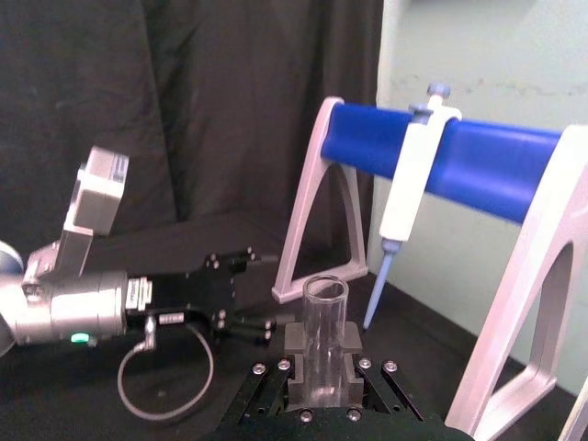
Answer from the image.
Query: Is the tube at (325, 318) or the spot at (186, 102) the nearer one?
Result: The tube at (325, 318) is nearer.
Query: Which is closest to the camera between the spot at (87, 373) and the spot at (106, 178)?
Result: Going with the spot at (106, 178).
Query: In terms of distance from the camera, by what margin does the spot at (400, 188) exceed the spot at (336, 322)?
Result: by 18 centimetres
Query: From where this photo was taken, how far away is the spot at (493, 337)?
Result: 27 centimetres, roughly.
